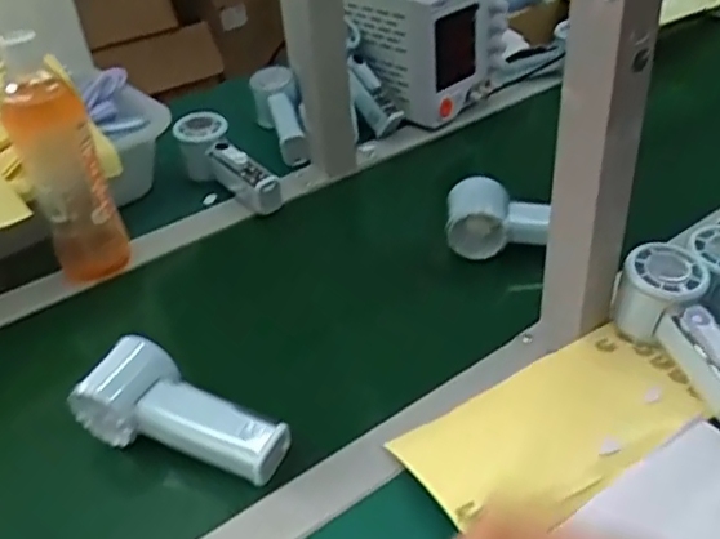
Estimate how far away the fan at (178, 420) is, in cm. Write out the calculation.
Edge pixels: (92, 370), (268, 480)
True span ≈ 14.4 cm
Span in the image = √((268 − 92)² + (480 − 370)²) = 208 px
Focal length ≈ 740 px
Distance = focal length × true span ÷ span in the image = 740 × 14.4 ÷ 208 = 51.2 cm
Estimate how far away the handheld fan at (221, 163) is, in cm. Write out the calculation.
Edge pixels: (180, 117), (268, 215)
True span ≈ 13.9 cm
Span in the image = √((268 − 180)² + (215 − 117)²) = 132 px
Distance = focal length × true span ÷ span in the image = 740 × 13.9 ÷ 132 = 77.9 cm
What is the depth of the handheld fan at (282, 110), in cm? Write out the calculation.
Edge pixels: (269, 66), (290, 167)
True span ≈ 12.0 cm
Span in the image = √((290 − 269)² + (167 − 66)²) = 103 px
Distance = focal length × true span ÷ span in the image = 740 × 12.0 ÷ 103 = 86.2 cm
